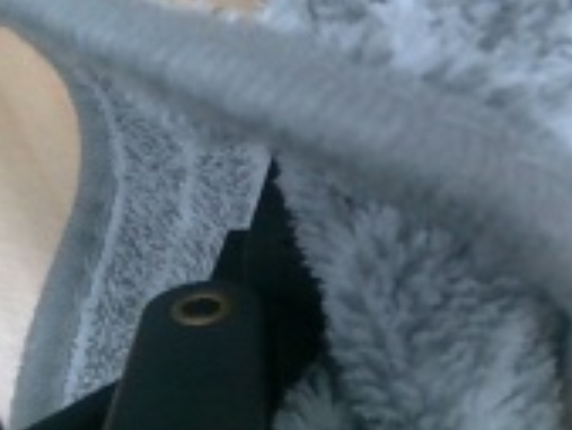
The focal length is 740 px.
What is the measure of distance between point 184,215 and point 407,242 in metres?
0.074

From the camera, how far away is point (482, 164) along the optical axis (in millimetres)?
65

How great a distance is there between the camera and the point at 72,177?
179 millimetres

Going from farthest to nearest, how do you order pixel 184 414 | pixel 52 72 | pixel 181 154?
1. pixel 52 72
2. pixel 181 154
3. pixel 184 414

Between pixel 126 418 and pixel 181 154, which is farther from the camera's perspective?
pixel 181 154

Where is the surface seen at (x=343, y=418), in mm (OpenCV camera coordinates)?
(6, 20, 75)

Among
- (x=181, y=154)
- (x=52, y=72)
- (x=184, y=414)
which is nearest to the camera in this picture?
(x=184, y=414)

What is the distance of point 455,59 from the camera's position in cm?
6.7

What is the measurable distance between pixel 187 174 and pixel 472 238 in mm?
82

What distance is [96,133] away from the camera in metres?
0.146

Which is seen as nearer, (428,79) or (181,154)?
(428,79)

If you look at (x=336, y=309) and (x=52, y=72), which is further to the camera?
(x=52, y=72)

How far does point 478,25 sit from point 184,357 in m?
0.041

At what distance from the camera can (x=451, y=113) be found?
6.6 cm

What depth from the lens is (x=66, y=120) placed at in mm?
184

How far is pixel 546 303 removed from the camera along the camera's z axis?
6.8 cm

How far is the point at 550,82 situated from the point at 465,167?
0.011 metres

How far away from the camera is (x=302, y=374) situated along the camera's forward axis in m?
0.078

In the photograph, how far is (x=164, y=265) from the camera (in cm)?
13.7

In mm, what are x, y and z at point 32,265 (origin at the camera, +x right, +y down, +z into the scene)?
(-57, 11, 175)

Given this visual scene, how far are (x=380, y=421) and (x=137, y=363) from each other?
0.078 feet

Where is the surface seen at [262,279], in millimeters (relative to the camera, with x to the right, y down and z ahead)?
(-2, 7, 81)
